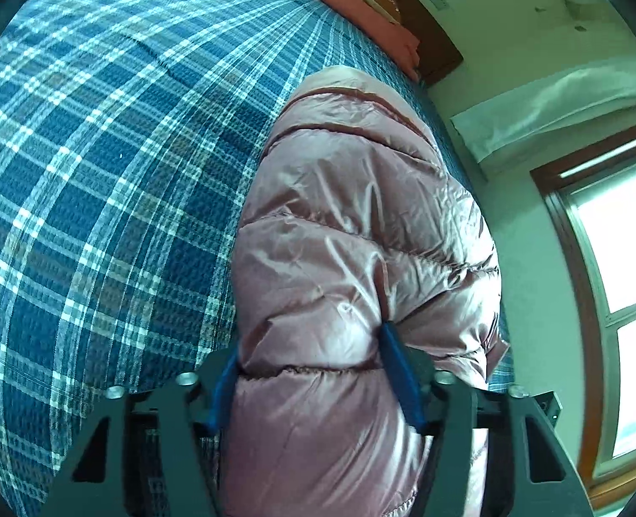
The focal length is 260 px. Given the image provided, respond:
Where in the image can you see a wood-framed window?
(604,285)

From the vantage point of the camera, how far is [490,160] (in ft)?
2.613

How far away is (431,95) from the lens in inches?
52.73

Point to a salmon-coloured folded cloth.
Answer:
(372,27)

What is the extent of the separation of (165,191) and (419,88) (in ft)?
4.692

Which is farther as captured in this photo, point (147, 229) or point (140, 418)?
point (147, 229)

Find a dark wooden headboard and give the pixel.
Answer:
(436, 53)

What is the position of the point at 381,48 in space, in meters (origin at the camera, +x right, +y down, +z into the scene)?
(0.281, -0.931, 0.852)

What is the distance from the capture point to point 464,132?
72.8 centimetres

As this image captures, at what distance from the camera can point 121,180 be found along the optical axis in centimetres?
11.3

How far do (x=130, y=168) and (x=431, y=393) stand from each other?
0.182 metres

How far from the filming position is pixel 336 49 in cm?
39.0

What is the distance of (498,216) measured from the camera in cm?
82.4

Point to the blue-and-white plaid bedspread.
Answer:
(105, 200)

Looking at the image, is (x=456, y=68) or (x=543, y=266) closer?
(x=543, y=266)

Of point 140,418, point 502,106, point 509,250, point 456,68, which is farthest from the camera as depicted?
point 456,68

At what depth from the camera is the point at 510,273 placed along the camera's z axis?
74.1 centimetres

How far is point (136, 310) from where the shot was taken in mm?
107

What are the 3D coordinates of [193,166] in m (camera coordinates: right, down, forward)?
(-0.082, -0.061, 0.151)

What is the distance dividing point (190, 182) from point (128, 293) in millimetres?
79

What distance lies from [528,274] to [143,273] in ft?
3.291
